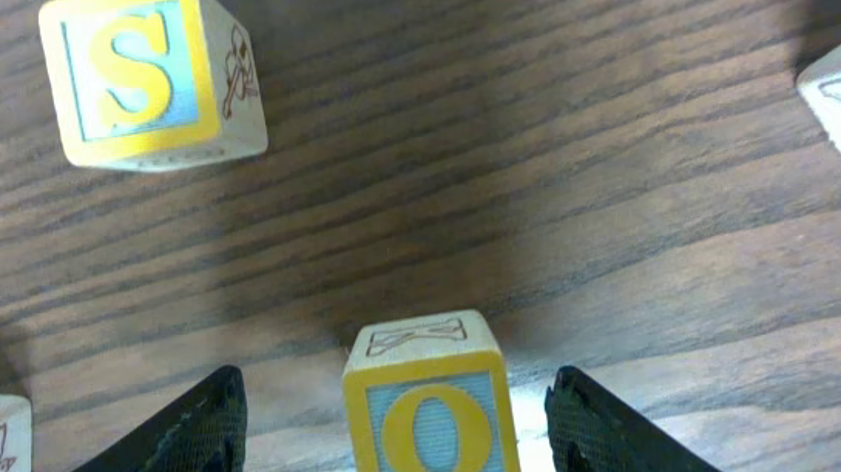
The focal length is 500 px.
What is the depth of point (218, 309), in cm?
12.2
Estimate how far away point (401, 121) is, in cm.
11.8
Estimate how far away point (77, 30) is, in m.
0.090
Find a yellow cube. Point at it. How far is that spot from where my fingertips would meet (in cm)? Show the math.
Where the fingertips would meet: at (387, 395), depth: about 9.5 cm
Yellow cube: at (428, 407), depth: about 9.0 cm
Forward = object depth - fingertip depth = 9.0 - 9.5 = -0.5 cm
Right of the fingertips: about 0.7 cm
Down from the fingertips: about 0.0 cm
Distance = sqrt(forward^2 + right^2 + down^2) = sqrt((-0.5)^2 + 0.7^2 + 0.0^2) = 0.9 cm
